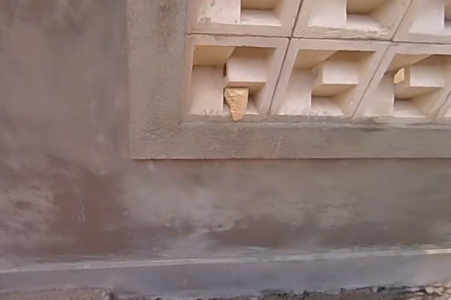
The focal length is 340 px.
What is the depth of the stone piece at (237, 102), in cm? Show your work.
Edges: (236, 87), (236, 121)
True span ≈ 7.4 cm
Span in the image = 121 - 87 = 34 px
Distance = focal length · true span / span in the image = 340 · 7.4 / 34 = 74.0 cm
